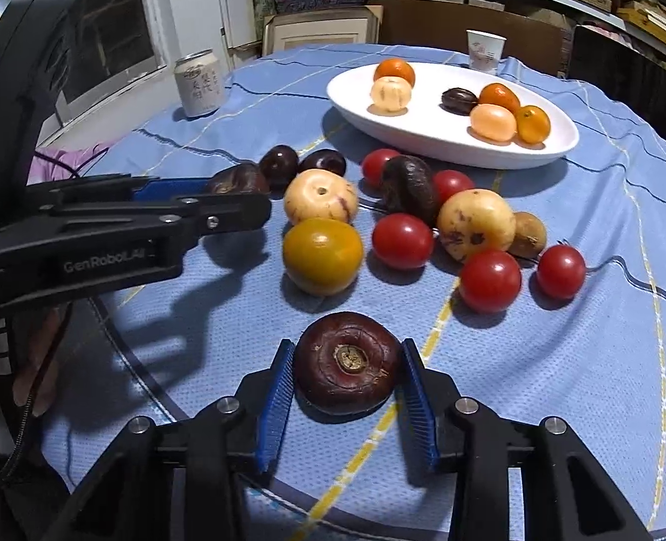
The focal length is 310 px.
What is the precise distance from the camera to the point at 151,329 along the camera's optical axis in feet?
0.466

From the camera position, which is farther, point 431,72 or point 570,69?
point 570,69

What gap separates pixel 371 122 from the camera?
0.204 metres

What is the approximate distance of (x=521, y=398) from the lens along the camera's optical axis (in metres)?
0.103

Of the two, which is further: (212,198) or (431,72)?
(431,72)

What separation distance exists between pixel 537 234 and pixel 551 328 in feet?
0.171

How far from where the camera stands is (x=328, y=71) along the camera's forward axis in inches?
17.16

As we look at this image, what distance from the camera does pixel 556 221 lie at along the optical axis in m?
0.172

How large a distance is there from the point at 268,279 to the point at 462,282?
3.85 inches

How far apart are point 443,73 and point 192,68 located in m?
0.327

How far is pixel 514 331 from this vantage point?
12.7 centimetres

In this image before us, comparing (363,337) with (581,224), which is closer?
(363,337)

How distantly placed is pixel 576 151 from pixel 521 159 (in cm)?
16.2

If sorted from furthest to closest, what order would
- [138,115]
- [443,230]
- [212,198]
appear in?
1. [138,115]
2. [443,230]
3. [212,198]

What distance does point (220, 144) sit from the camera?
280mm

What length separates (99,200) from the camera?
125 mm

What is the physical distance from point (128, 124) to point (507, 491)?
4.920 ft

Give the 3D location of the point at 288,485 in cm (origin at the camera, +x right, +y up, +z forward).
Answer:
(-1.7, -7.8, 9.1)

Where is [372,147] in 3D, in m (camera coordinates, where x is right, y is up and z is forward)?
(0.033, 0.104, 0.246)

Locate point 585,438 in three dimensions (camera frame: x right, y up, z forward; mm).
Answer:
(108, -74, 83)

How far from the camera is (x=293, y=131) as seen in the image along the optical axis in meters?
0.282

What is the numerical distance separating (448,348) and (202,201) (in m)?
0.125

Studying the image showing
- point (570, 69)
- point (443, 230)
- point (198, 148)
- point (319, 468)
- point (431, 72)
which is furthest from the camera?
point (570, 69)
